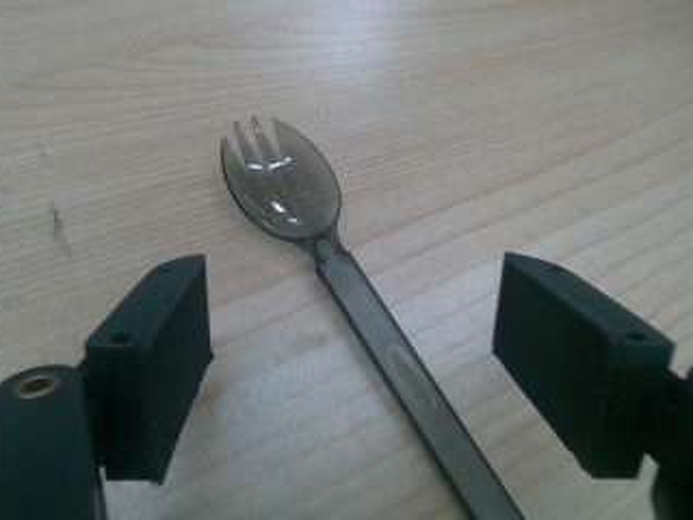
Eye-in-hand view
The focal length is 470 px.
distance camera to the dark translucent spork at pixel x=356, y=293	133 mm
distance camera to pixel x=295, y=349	125 mm
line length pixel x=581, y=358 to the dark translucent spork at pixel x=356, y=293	66 mm
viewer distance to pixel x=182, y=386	80 mm
